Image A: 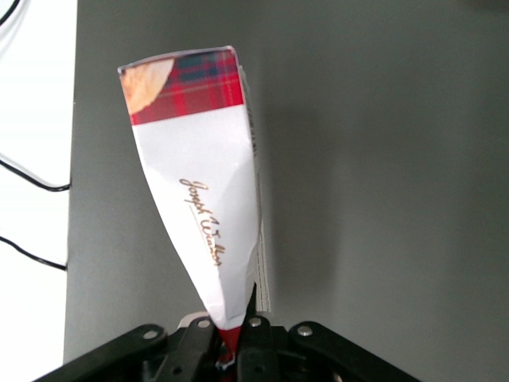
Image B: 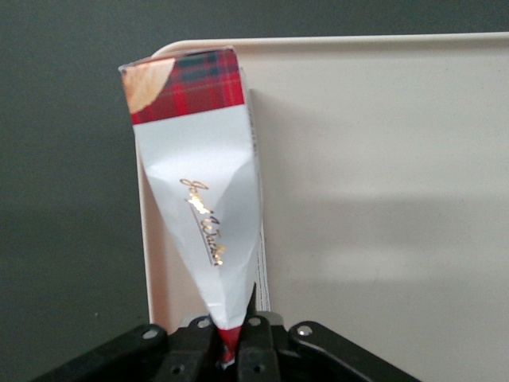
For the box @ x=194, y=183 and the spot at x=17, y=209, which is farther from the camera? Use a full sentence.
Between the box @ x=194, y=183 and the spot at x=17, y=209, the one lying at greater depth is the spot at x=17, y=209.
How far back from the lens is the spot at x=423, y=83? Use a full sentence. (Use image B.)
The distance between the lens and the spot at x=423, y=83 is 18.3 centimeters.
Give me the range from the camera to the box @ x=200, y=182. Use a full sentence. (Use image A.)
The depth at the box @ x=200, y=182 is 10.5 centimeters.
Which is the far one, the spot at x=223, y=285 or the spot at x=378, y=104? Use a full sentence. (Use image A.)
Between the spot at x=378, y=104 and the spot at x=223, y=285, the one that lies farther from the camera is the spot at x=378, y=104.
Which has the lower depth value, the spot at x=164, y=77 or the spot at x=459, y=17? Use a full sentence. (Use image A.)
In the depth comparison of the spot at x=164, y=77 and the spot at x=459, y=17, the closer one is the spot at x=164, y=77.
